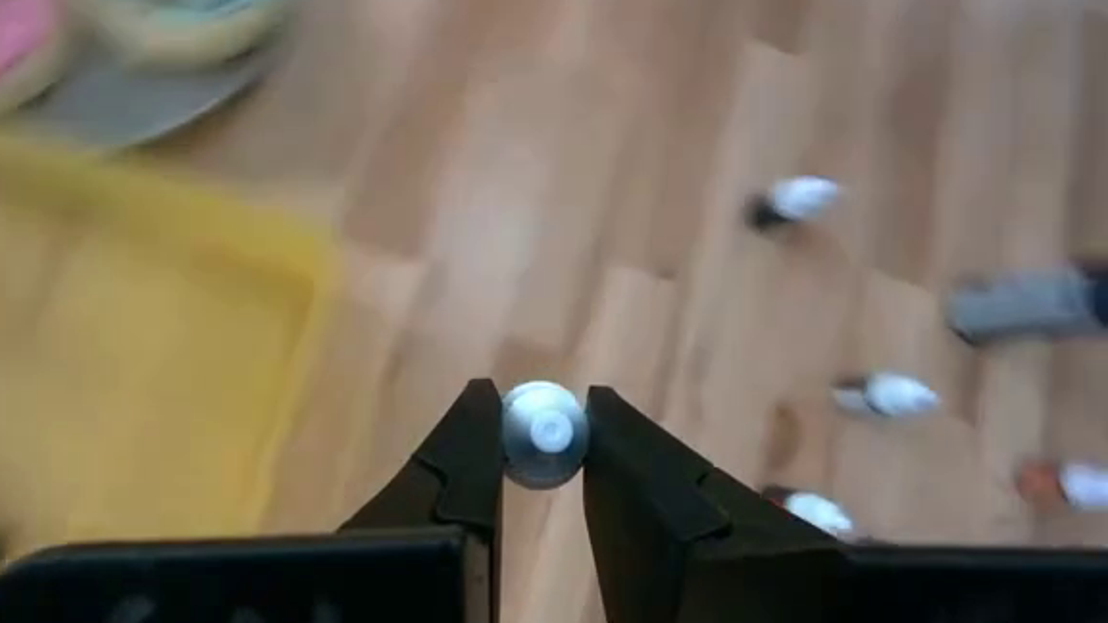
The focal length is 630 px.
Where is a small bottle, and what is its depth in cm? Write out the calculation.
Location: (893, 395)
Opposite edges: (833, 395), (937, 395)
Size in the image = 937 - 833 = 104 px
Physical size ≈ 4.6 cm
Distance from the camera = focal length · physical size / size in the image = 630 · 4.6 / 104 = 27.9 cm
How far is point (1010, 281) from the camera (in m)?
0.311
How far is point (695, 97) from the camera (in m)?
0.321
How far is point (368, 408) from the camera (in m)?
0.264
